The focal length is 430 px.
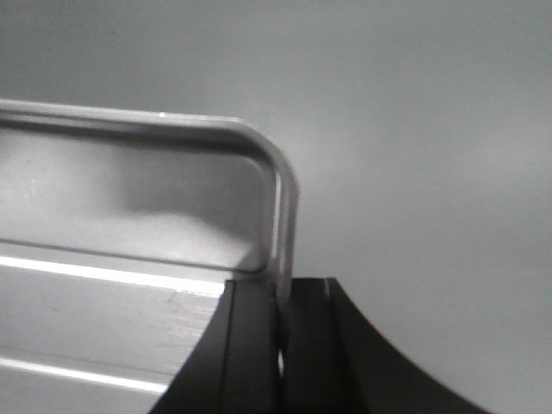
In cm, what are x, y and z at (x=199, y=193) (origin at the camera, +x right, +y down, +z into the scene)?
(-2.6, 0.0, 14.6)

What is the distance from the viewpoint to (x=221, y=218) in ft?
0.482

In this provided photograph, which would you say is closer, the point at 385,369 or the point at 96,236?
the point at 385,369

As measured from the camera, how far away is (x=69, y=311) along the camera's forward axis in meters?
0.162

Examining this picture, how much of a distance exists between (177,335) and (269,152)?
78 millimetres

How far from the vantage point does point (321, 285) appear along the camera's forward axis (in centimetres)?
11.0

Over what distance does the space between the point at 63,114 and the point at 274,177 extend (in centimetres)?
7.1

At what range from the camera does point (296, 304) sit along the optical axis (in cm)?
10.2

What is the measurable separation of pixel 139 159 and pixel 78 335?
0.247 ft

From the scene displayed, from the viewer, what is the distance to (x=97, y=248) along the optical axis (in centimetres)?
15.7

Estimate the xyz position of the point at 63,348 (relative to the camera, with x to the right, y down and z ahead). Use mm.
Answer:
(-83, 61, 167)

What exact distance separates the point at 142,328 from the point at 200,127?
8.1 centimetres

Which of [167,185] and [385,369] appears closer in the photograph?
[385,369]

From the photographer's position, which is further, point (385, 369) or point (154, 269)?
point (154, 269)

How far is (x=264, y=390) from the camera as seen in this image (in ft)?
0.241

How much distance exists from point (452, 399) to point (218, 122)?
0.113m

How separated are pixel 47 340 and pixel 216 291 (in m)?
0.073

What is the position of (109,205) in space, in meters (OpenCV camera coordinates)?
(-0.059, 0.005, 0.153)

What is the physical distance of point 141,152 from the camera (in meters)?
0.144

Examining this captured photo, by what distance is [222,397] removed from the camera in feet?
0.234

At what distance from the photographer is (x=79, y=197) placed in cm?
15.3
